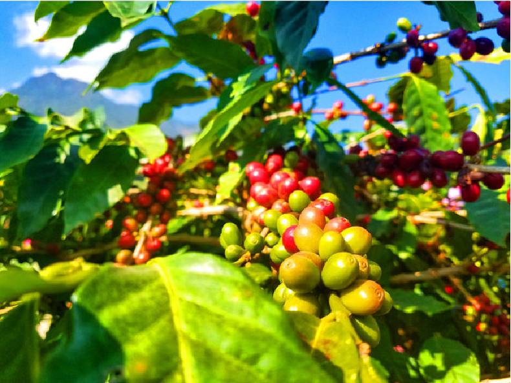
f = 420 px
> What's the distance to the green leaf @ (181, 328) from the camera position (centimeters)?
around 11.0 centimeters
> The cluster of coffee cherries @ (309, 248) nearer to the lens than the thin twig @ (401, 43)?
yes
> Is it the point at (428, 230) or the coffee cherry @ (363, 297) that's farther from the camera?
the point at (428, 230)
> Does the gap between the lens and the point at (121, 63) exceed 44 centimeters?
no
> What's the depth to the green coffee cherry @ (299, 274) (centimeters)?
around 13.6 centimeters
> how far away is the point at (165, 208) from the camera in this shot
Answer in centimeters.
around 39.7 centimeters
